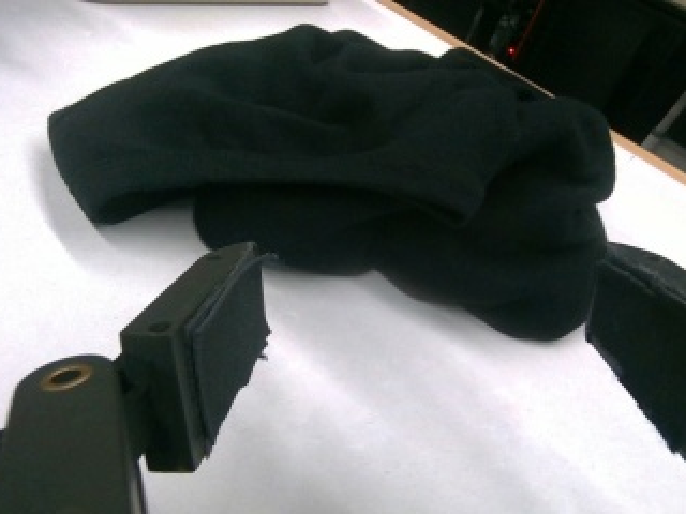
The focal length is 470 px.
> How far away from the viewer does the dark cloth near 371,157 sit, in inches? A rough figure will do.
6 in.
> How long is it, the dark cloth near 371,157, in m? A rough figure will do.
0.22 m.
